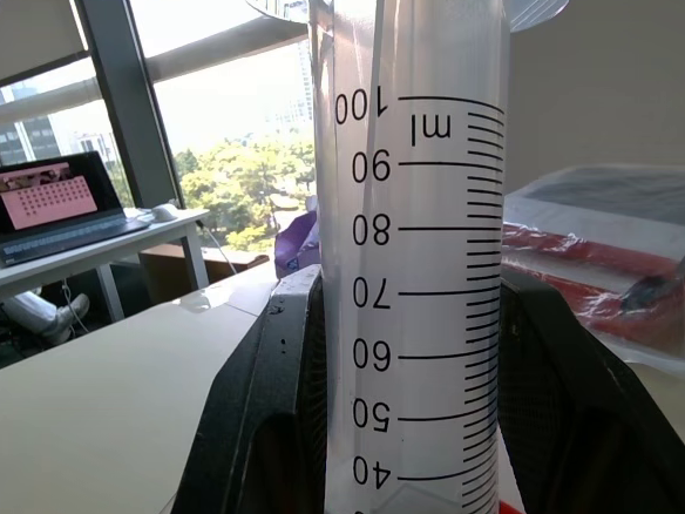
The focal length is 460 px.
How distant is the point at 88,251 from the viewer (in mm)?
1007

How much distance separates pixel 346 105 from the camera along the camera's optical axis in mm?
72

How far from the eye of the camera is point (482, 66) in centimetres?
6.9

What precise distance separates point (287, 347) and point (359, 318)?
0.042ft

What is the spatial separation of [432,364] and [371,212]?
25 mm

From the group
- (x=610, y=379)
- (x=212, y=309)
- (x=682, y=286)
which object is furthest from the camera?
(x=212, y=309)

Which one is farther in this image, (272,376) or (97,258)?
(97,258)

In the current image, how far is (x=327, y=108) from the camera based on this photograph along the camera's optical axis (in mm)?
75

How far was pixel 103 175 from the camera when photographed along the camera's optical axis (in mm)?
1206

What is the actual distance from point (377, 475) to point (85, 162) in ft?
4.388

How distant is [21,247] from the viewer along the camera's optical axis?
1.074 metres

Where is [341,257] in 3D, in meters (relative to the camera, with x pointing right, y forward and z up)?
(0.000, 0.076, 0.000)

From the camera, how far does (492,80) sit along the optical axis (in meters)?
0.070

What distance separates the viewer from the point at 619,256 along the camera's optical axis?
328mm

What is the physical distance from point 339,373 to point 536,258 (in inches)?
12.88

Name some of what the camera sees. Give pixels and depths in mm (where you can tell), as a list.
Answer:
- laptop [58, 207]: 1154 mm
- syringe [415, 277]: 70 mm
- pale counter [106, 433]

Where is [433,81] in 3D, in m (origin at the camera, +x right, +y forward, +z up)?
(0.013, 0.067, 0.025)

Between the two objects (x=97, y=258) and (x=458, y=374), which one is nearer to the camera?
(x=458, y=374)
